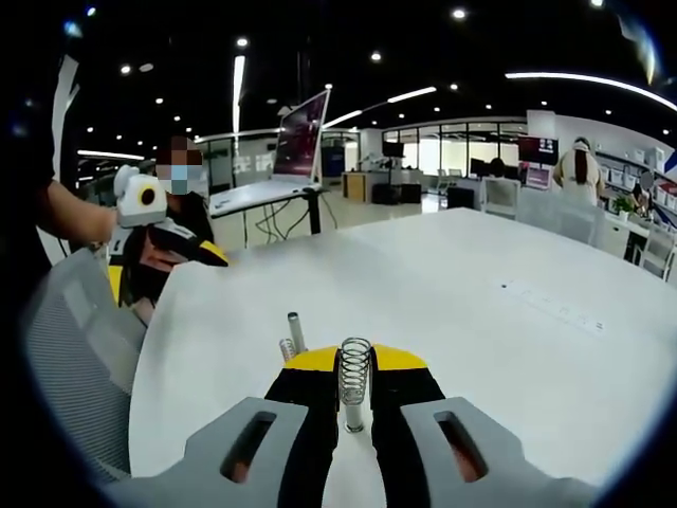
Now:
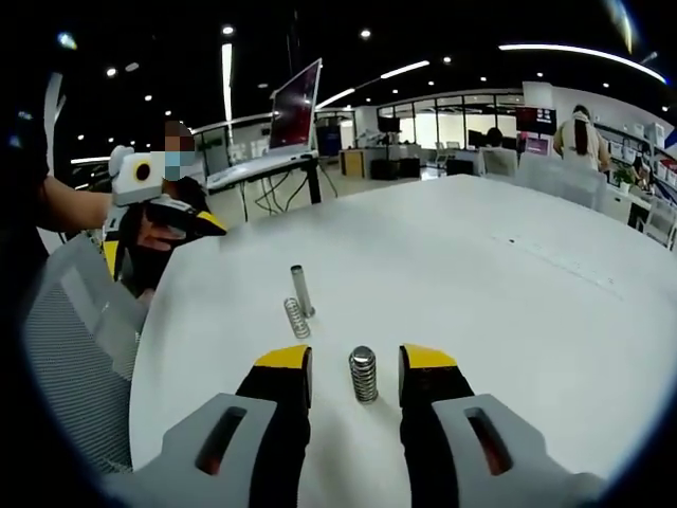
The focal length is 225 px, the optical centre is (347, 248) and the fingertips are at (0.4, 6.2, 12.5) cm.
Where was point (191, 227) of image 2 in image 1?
[194, 255]
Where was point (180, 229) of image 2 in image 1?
[182, 255]
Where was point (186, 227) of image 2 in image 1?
[189, 254]
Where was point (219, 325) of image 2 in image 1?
[219, 354]
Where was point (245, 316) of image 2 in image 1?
[243, 349]
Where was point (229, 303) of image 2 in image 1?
[228, 330]
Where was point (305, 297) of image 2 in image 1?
[300, 340]
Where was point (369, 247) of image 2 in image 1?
[364, 288]
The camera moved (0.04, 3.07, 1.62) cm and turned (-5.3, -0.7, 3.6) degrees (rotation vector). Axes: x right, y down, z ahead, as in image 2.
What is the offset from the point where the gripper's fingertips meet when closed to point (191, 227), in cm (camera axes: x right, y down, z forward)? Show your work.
Same point in image 1: (194, 255)
Lens distortion: too large to triangulate
Depth by eye ≈ 22.8 cm
Right of the camera ≈ -19.1 cm
Down from the camera ≈ -2.7 cm
Offset = (right, down, depth) − fingertips = (-19.1, -2.7, 22.8) − (0.4, 6.2, 12.5) = (-19.5, -8.9, 10.3) cm
Between the fingers? no
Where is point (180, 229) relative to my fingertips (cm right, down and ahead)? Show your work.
Same point in image 1: (182, 255)
Lens distortion: too large to triangulate
Depth by eye ≈ 22.8 cm
Right of the camera ≈ -21.3 cm
Down from the camera ≈ -2.5 cm
Offset = (right, down, depth) − fingertips = (-21.3, -2.5, 22.8) − (0.4, 6.2, 12.5) = (-21.7, -8.7, 10.3) cm
Between the fingers? no
